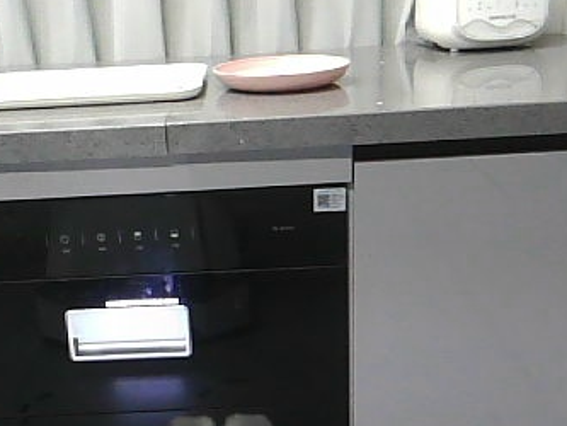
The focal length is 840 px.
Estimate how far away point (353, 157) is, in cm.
104.6
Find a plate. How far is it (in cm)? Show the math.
Position in the image: (302, 77)
Endpoints: (215, 73), (343, 73)
Size in pixels = 343 − 215 = 128 px
Physical size ≈ 18.3 cm
Distance from the camera = focal length × physical size / size in pixels = 840 × 18.3 / 128 = 120.1 cm
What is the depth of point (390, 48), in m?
1.535
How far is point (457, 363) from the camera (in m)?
1.142
